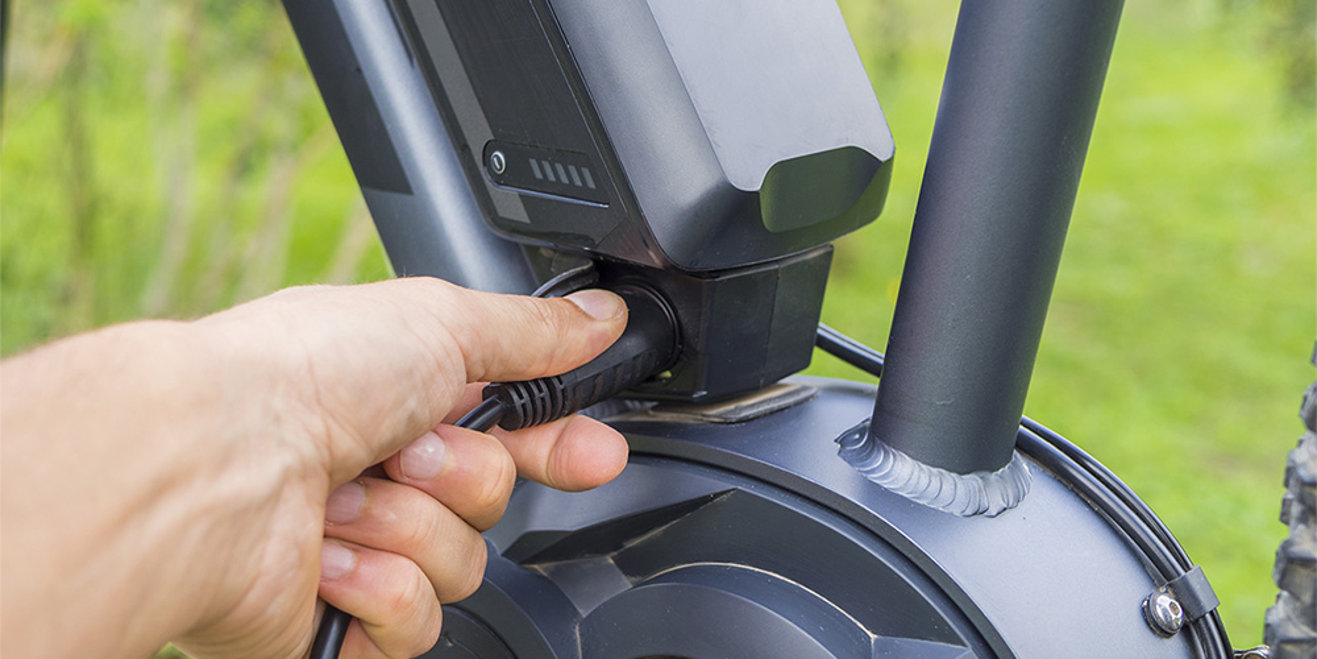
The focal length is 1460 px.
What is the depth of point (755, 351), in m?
0.45
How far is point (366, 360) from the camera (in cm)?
38.3
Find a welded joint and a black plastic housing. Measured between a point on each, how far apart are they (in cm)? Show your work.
Welded joint: at (935, 477), depth ≈ 40.9 cm
Black plastic housing: at (735, 324), depth ≈ 43.7 cm
Difference in the image plane ≈ 6.9 cm
Depth difference = 43.7 − 40.9 = 2.8 cm
Total distance = √(difference in the image plane² + depth difference²) = √(6.9² + 2.8²) = 7.4 cm
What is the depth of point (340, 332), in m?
0.38
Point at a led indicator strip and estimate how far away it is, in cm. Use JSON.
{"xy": [544, 171], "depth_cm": 43.4}
